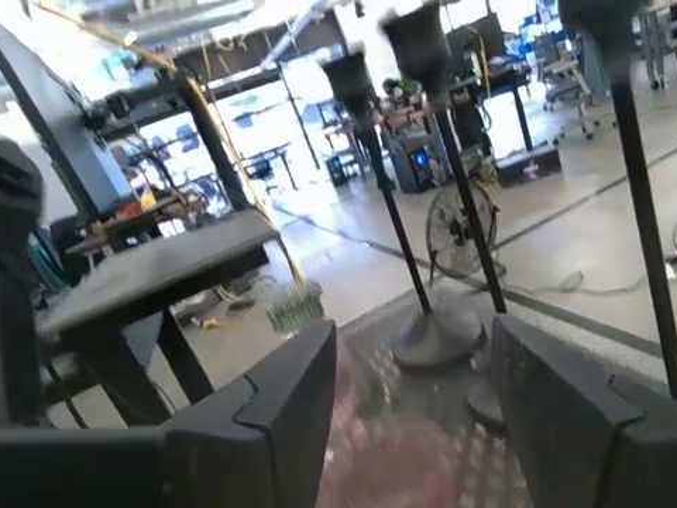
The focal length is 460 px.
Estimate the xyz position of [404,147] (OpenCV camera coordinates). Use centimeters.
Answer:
(74.1, -118.4, 506.2)

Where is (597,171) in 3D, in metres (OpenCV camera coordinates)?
(2.091, -0.666, 3.525)

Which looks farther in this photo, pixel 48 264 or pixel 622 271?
pixel 48 264

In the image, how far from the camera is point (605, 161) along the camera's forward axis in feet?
11.947

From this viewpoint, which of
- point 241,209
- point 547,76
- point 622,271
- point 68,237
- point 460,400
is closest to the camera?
point 460,400

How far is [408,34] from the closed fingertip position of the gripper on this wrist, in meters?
0.141

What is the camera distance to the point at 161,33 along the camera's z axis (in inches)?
197.48

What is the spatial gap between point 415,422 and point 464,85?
483.8 centimetres

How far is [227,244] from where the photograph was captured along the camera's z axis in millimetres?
927

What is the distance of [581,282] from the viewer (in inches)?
84.76

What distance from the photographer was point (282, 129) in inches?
214.51

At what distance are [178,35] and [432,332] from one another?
5.665 meters

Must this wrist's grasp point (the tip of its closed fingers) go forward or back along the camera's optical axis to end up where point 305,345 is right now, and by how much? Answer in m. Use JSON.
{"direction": "back", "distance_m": 0.020}

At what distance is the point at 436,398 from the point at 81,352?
0.789 metres

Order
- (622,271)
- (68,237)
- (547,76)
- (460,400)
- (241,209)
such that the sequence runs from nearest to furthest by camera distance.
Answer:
1. (460,400)
2. (241,209)
3. (622,271)
4. (68,237)
5. (547,76)

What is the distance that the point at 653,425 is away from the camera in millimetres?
55

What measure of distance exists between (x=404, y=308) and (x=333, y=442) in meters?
0.155

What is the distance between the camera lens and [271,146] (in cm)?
548.6

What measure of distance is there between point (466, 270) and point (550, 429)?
2.630 metres

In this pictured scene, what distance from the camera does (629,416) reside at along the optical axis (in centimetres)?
5.8

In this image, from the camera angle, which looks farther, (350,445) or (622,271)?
(622,271)

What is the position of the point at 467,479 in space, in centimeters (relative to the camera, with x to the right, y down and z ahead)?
(6.2, 10.8, 21.3)

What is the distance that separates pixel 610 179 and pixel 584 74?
2032 mm

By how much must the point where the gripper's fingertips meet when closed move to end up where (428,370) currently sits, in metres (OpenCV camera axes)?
(0.041, 0.058, 0.193)

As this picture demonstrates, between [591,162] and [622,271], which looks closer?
[622,271]

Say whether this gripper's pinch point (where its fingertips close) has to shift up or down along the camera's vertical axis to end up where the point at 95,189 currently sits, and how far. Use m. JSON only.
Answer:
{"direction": "up", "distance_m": 0.133}

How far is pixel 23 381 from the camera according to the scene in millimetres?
382
